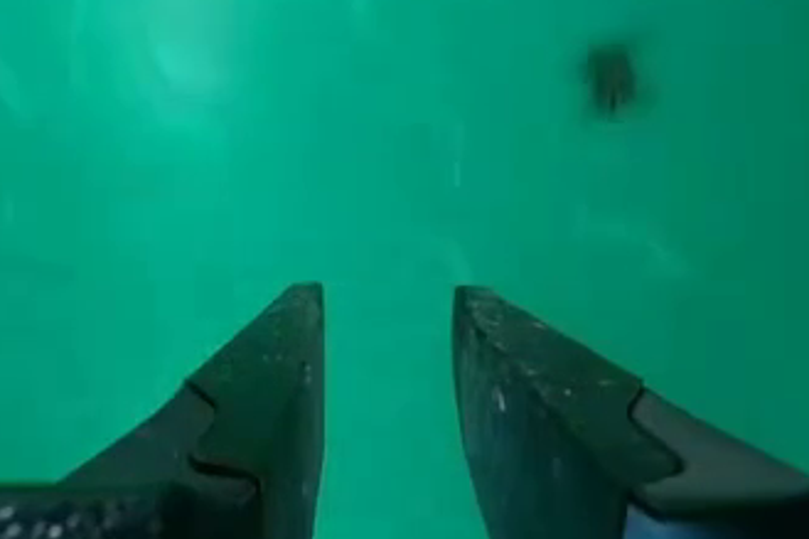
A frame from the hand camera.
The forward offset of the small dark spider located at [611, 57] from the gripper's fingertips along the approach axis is 18 cm.
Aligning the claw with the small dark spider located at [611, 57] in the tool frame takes 9 cm to the right and 0 cm up.
